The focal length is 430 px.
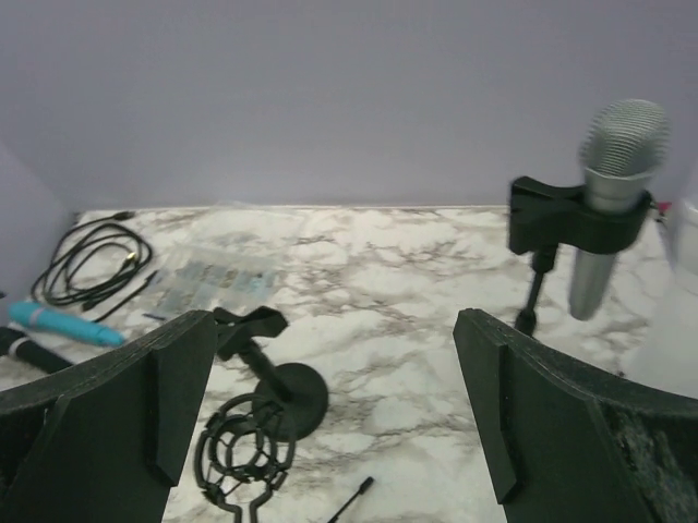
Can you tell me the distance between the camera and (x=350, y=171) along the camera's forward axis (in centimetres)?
75.4

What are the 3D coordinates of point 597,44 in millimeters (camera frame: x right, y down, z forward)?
(304, -273, 525)

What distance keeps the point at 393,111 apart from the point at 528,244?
0.383 m

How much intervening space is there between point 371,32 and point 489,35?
0.149 m

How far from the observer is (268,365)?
503 millimetres

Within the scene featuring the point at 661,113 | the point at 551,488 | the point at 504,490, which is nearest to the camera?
the point at 551,488

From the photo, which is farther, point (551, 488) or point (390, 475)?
point (390, 475)

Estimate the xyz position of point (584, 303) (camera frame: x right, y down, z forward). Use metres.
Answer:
(0.219, 0.037, 0.401)

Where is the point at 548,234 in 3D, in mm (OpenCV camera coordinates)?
(152, -22, 330)

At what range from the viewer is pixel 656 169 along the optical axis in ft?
0.863

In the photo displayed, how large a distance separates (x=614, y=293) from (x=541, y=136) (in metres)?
0.256

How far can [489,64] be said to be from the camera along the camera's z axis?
1.857 feet

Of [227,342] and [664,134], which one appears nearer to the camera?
[664,134]

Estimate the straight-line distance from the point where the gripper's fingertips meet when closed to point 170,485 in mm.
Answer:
68

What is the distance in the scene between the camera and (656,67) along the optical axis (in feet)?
1.767

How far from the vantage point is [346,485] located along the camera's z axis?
1.728 feet

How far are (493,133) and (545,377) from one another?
24.93 inches

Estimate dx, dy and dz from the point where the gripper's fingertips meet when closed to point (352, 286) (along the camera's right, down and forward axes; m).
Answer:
(0.008, 0.017, 0.553)

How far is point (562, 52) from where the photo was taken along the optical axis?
540mm

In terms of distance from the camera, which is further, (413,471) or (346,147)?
(346,147)

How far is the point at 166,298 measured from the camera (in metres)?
0.747

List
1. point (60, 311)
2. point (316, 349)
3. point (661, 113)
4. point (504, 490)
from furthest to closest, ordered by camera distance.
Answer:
point (60, 311), point (316, 349), point (661, 113), point (504, 490)

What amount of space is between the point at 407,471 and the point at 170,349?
19.19 inches

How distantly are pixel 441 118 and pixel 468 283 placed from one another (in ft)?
0.841

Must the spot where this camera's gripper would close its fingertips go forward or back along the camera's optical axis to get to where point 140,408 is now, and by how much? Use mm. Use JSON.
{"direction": "back", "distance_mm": 52}

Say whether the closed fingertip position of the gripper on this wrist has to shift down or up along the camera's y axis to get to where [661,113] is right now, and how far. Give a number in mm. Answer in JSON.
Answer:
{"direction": "up", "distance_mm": 109}

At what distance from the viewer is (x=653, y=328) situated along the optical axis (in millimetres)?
577
